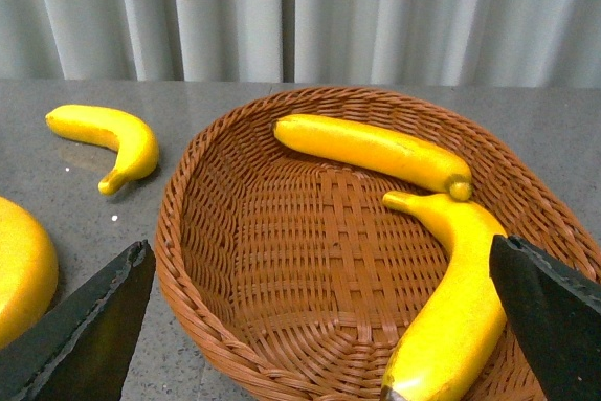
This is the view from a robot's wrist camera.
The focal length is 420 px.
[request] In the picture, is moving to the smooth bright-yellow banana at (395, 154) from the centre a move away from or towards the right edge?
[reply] towards
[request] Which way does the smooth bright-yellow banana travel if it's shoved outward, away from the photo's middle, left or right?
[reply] right
